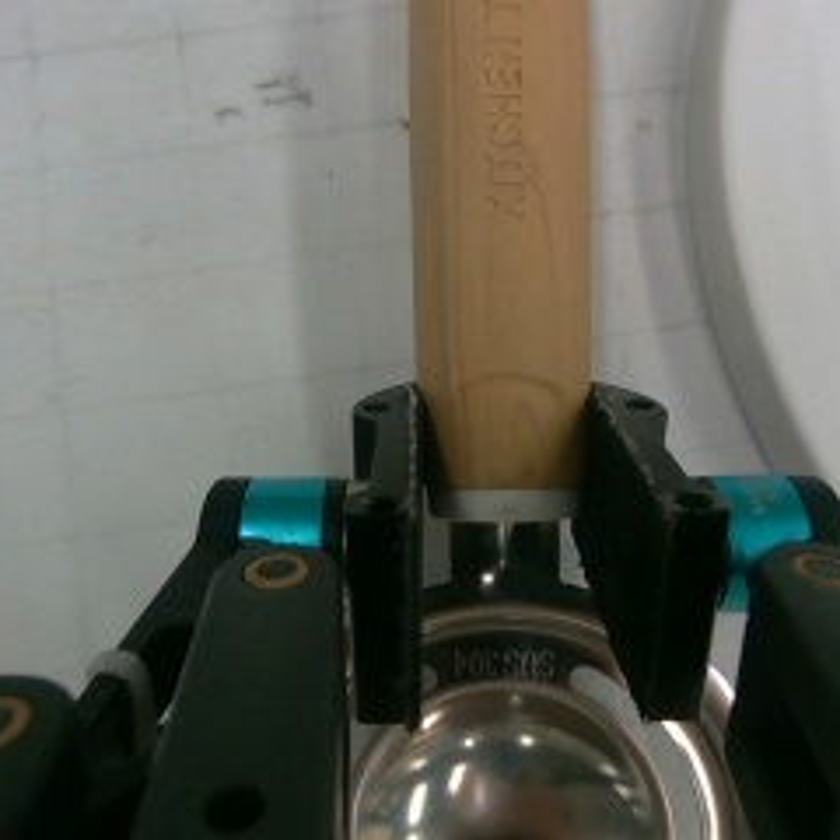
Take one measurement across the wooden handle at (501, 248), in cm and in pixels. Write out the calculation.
Real span ≈ 2.1 cm
Endpoints: (414, 248), (586, 248)
Apparent span = 586 - 414 = 172 px
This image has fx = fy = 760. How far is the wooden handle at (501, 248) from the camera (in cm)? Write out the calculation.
Depth = focal length · real span / apparent span = 760 · 2.1 / 172 = 9.3 cm
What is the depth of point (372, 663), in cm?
7.3
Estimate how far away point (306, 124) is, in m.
0.121
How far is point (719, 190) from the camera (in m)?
0.114
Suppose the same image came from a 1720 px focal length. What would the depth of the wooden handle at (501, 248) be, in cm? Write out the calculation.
Depth = focal length · real span / apparent span = 1720 · 2.1 / 172 = 21.0 cm
